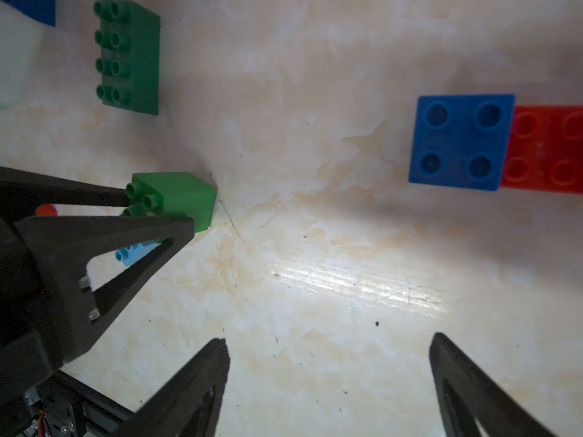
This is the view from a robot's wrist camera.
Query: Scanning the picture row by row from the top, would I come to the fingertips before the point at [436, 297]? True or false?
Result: false
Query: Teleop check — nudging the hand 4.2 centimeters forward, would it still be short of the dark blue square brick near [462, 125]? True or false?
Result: false
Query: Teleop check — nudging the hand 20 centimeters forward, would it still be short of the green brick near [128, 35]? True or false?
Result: false
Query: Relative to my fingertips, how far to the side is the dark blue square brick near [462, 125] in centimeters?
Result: 4.8 to the right
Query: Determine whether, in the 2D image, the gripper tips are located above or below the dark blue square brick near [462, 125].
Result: below
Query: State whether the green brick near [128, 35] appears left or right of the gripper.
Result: left
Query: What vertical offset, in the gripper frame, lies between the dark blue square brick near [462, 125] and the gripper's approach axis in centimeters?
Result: 7.4 up
